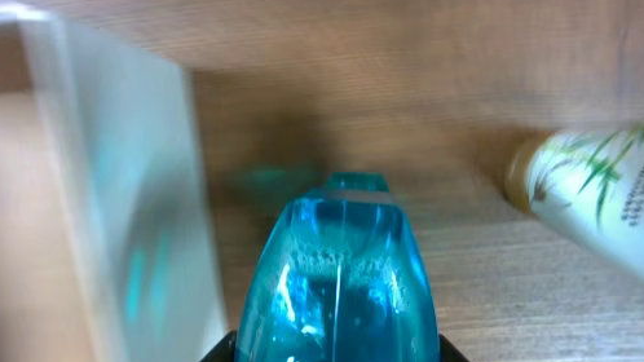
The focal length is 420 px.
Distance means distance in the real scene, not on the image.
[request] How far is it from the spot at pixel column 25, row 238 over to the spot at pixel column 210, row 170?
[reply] 0.106 m
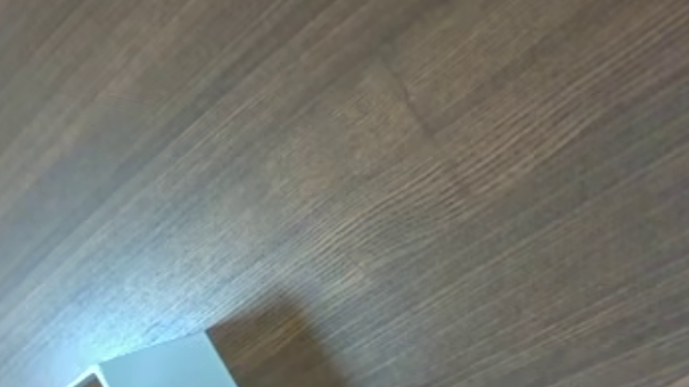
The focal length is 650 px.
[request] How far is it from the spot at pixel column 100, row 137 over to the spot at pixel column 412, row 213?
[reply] 0.229 m
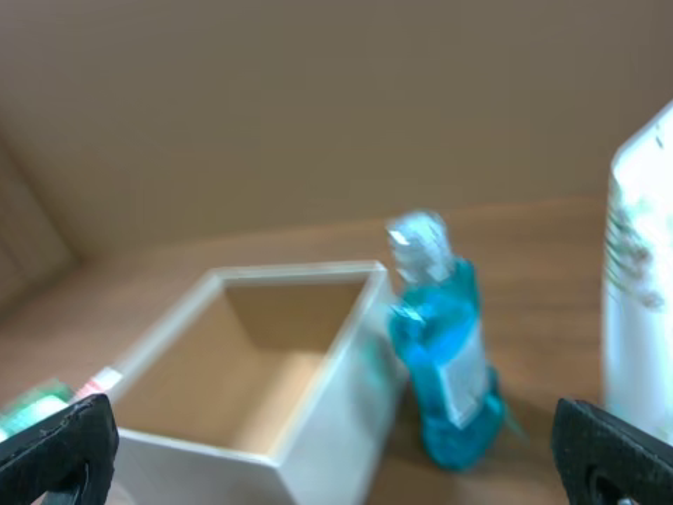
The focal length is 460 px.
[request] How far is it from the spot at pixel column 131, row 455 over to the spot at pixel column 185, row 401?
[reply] 0.112 m
